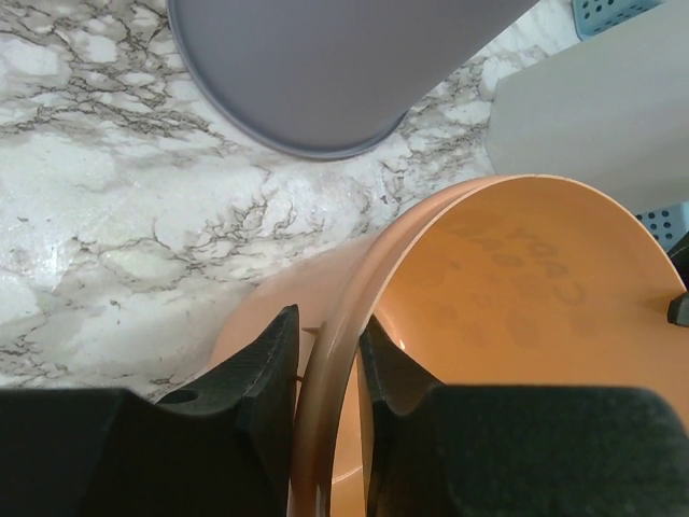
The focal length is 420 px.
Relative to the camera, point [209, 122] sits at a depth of 352 mm.
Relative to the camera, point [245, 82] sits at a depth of 319 mm.
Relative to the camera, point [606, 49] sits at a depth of 396 mm.
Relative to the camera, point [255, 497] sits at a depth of 75 mm.
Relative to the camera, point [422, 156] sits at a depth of 449 mm.
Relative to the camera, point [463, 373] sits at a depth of 296 mm.
